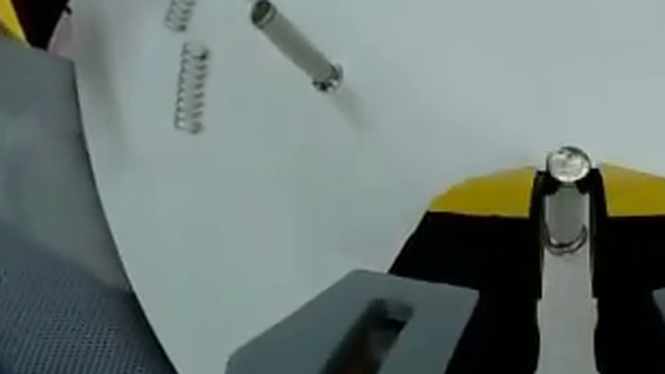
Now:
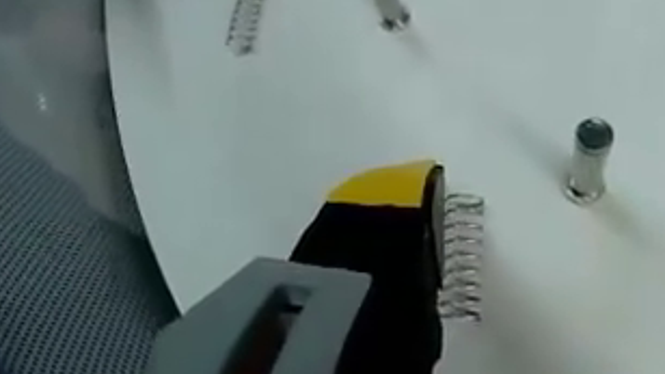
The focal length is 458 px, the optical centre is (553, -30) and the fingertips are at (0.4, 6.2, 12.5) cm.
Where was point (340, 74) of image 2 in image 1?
[284, 144]
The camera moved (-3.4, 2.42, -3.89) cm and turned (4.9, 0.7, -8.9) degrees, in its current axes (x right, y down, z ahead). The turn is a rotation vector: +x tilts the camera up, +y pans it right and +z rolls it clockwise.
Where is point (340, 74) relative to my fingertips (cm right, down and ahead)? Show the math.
Match in image 1: (284, 144)
Lens distortion: too large to triangulate
Estimated depth ≈ 20.6 cm
Right of the camera ≈ -10.6 cm
Down from the camera ≈ 5.2 cm
Offset = (right, down, depth) - fingertips = (-10.6, 5.2, 20.6) - (0.4, 6.2, 12.5) = (-11.0, -1.0, 8.1) cm
If I closed now, would that point be between the fingertips? no
